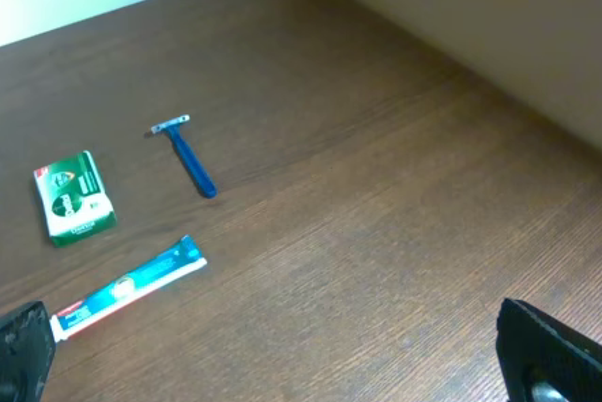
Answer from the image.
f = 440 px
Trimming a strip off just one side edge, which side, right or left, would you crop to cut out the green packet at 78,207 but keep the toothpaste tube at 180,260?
Left.
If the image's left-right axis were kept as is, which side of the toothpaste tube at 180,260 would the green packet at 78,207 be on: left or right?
Left.
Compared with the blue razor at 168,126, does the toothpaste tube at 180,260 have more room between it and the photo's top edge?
Yes.
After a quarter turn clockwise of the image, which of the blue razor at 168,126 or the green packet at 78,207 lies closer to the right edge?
The blue razor.
